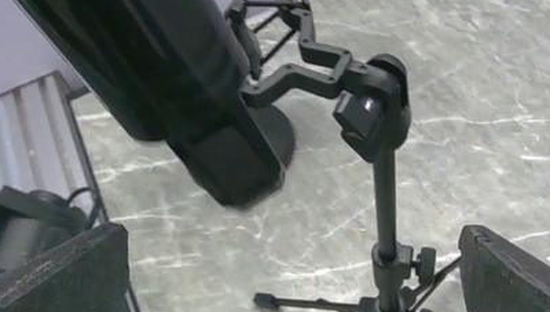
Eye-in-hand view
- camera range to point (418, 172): 54.5cm
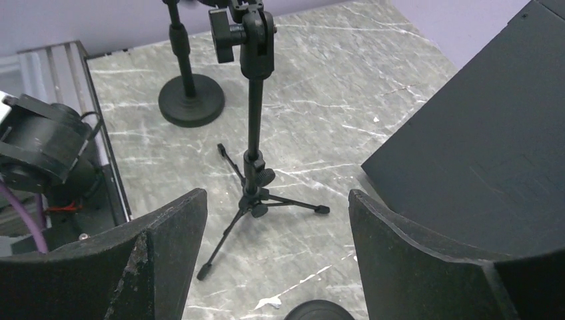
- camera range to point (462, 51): 62.6cm
